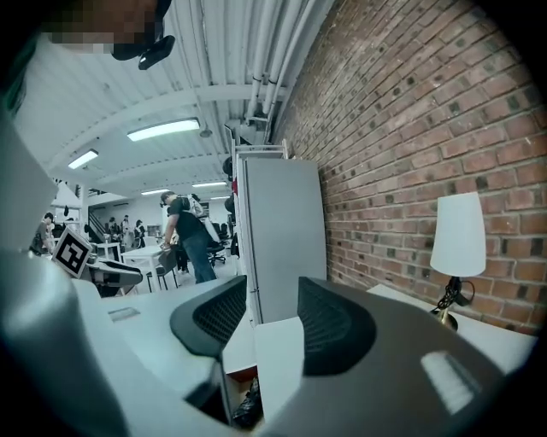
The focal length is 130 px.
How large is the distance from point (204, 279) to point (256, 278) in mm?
1362

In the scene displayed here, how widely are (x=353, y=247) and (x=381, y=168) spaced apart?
1.470 ft

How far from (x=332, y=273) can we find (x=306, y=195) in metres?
0.61

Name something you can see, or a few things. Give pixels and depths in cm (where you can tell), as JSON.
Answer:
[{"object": "umbrella", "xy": [249, 407]}, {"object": "person", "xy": [190, 235], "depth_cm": 150.1}]

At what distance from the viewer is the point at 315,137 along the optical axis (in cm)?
90.2

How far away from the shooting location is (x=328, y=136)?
758mm

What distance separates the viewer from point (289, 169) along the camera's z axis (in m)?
0.80

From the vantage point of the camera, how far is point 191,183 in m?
3.69

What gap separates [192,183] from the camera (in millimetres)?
3799

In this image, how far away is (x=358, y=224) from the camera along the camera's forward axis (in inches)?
24.23

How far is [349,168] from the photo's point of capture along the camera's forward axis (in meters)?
0.64

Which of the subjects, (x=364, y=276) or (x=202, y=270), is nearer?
(x=364, y=276)

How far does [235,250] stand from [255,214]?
2.124ft

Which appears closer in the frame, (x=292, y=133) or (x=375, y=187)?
(x=375, y=187)

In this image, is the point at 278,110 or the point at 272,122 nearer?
the point at 278,110

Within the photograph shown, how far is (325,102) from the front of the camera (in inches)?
27.59

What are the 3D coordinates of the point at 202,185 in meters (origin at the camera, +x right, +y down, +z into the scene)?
(-2.089, -0.810, 3.670)

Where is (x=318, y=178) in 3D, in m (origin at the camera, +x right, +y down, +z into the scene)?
(0.327, -0.227, 0.838)
